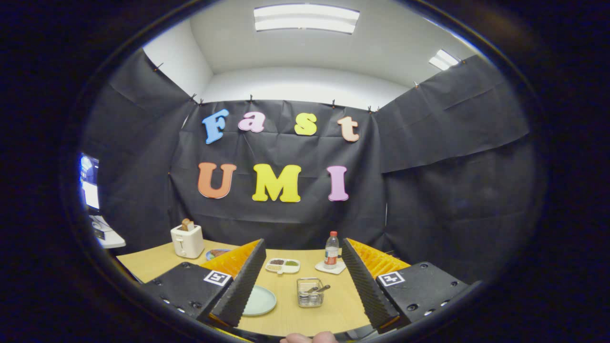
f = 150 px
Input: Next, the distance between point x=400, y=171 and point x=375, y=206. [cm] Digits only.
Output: 37.1
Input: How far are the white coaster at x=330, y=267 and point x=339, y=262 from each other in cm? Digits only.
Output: 10.5
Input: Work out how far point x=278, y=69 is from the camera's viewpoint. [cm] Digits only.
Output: 174.7
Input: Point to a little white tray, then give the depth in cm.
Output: x=283, y=266, 59.4 centimetres
